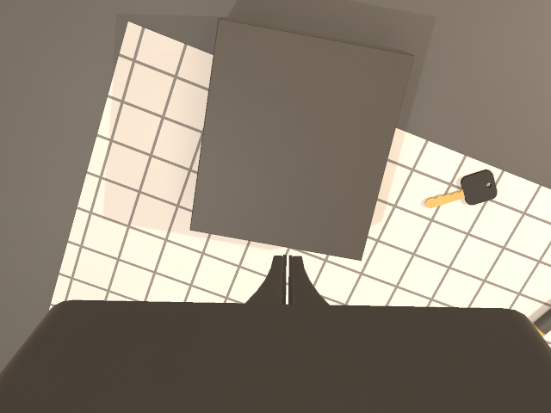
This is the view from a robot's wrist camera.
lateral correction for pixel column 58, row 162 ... left: 19 centimeters
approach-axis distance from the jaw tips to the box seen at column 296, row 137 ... 24 centimeters
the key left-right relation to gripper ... right
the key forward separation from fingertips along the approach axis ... 28 centimeters
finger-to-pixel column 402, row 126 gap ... 30 centimeters
